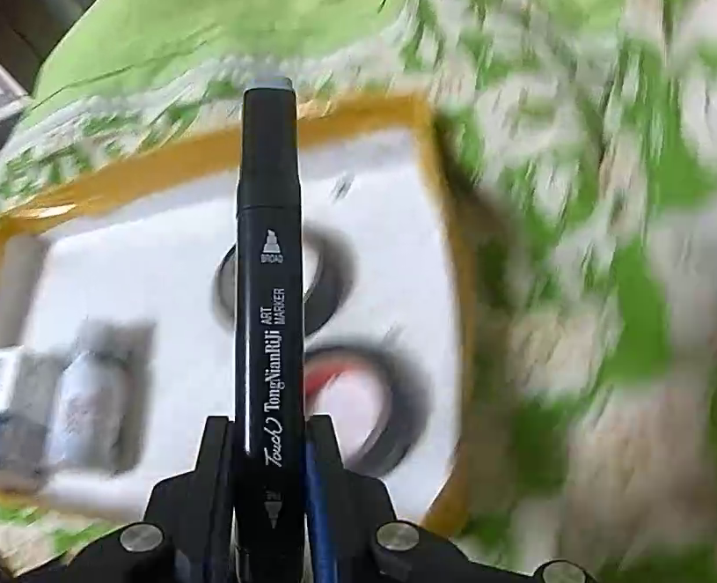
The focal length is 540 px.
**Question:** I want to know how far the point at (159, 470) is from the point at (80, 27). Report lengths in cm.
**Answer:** I'd say 33.1 cm.

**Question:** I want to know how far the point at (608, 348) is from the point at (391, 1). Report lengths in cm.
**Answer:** I'd say 27.3 cm.

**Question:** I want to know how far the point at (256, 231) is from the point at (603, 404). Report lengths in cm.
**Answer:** I'd say 9.5 cm.

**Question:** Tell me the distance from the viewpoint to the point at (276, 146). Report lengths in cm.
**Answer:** Looks like 12.3 cm.

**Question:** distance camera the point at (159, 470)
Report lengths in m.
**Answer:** It's 0.236 m away.

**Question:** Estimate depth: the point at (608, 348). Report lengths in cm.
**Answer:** Around 12.9 cm.

